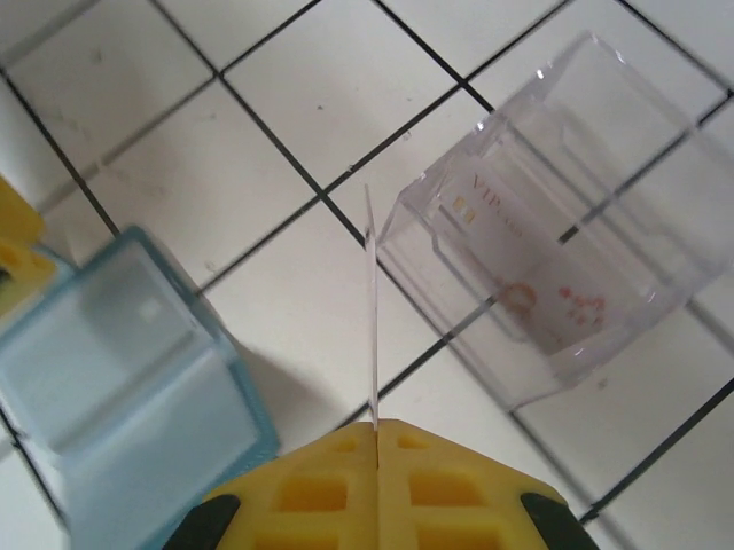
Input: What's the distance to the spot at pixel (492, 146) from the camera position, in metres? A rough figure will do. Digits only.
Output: 0.24
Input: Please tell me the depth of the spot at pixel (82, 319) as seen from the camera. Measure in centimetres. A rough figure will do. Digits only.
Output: 23
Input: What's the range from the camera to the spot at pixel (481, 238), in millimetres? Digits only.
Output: 209
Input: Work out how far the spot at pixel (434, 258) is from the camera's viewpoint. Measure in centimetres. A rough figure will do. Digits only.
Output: 23
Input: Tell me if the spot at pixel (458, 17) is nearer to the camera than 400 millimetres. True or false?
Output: true
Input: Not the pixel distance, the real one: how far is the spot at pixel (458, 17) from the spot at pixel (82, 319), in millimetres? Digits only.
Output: 264
